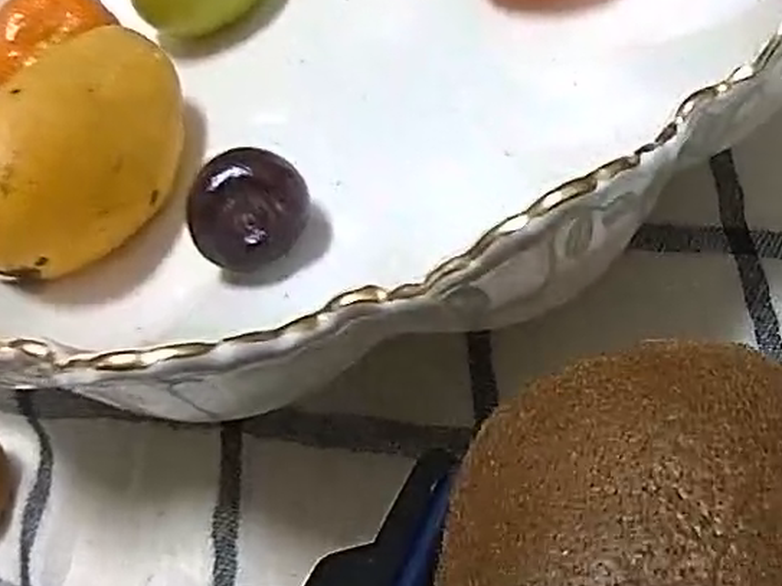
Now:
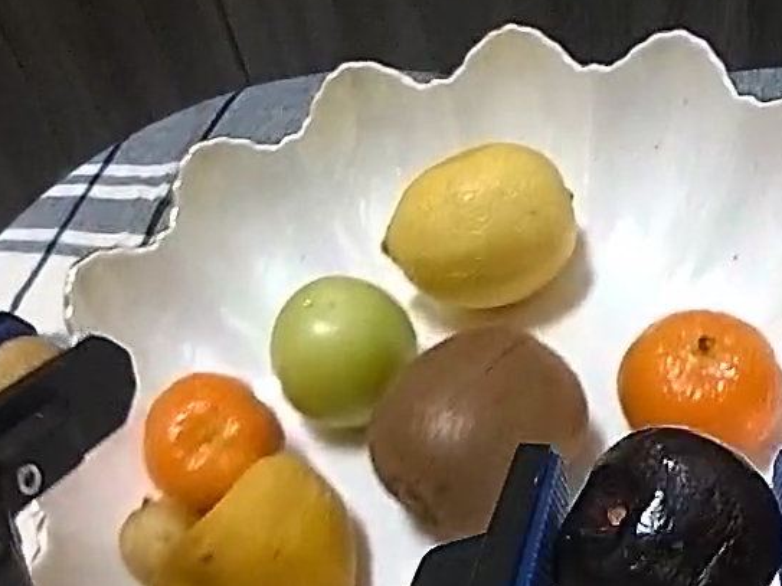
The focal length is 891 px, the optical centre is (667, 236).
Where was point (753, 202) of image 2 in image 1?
out of view
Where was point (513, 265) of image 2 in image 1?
out of view
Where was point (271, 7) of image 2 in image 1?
out of view
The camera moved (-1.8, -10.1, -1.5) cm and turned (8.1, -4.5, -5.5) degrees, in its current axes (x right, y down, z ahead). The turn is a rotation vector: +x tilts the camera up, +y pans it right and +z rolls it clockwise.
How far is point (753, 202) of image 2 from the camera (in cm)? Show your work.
In image 1: out of view, so can't triangulate
Depth ≈ 30.0 cm
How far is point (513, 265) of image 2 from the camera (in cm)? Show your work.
In image 1: out of view, so can't triangulate
Depth ≈ 27.8 cm
